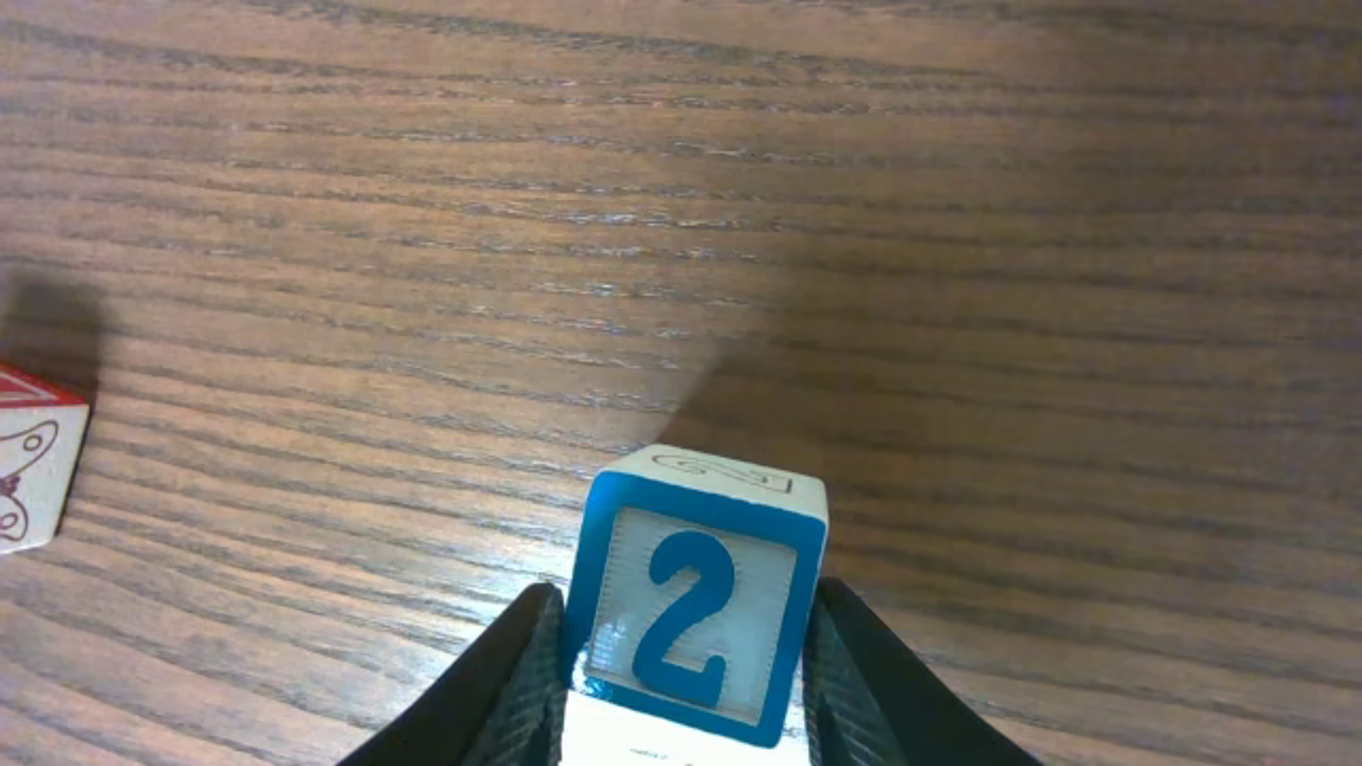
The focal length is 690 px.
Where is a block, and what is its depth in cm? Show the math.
Position in the image: (703, 541)
Opposite edges: (574, 562), (807, 616)
Span in pixels = √((807 − 574)² + (616 − 562)²) = 239 px
True span ≈ 2.9 cm
Distance from the camera = focal length × true span / span in pixels = 690 × 2.9 / 239 = 8.4 cm
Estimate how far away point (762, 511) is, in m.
0.083
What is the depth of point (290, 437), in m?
0.128
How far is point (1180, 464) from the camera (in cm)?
9.9
